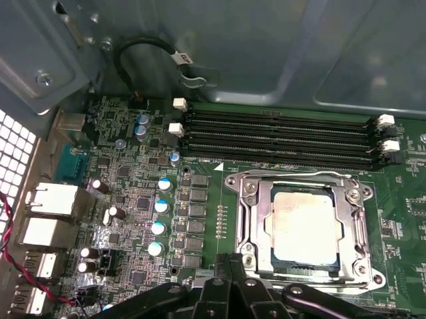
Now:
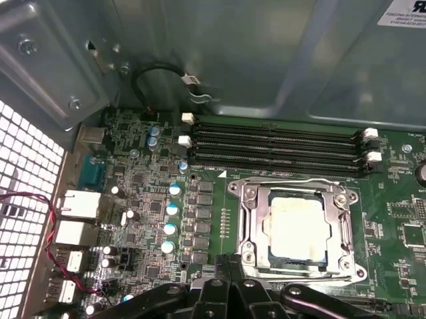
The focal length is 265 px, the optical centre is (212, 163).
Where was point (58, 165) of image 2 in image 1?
[28, 153]
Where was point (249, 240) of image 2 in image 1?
[249, 241]
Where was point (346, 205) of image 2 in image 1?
[359, 200]
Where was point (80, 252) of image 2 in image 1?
[54, 255]
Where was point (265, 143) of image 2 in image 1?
[266, 133]
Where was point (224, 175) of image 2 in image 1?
[221, 168]
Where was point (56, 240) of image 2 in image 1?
[24, 241]
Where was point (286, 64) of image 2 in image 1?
[290, 36]
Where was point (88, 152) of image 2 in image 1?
[67, 142]
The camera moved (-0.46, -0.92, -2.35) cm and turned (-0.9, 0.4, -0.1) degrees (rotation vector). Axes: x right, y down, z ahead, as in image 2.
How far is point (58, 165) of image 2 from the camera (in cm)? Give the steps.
In image 1: (28, 153)
Lens distortion: small
Without the rotation = (28, 153) rotated by (0.9, -0.4, 0.1) degrees = (25, 148)
Parallax in x = 25 - 58 = -33 px
Pixels from centre = 25 - 212 = -187 px
Depth = (focal length * move right - pixels from centre * move ahead) / parallax = (265 * (-0.46) - (-187) * (-2.35)) / (-33) = (-121.9 - 439.45) / (-33) = -561.35 / (-33) = 17.0 cm
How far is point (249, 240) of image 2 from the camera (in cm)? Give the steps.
In image 1: (249, 241)
Lens distortion: small
Without the rotation = (249, 241) rotated by (0.9, -0.4, 0.1) degrees = (247, 236)
Parallax in y = 236 - 240 = -4 px, too small to triangulate
Estimated depth ~ 19.1 cm
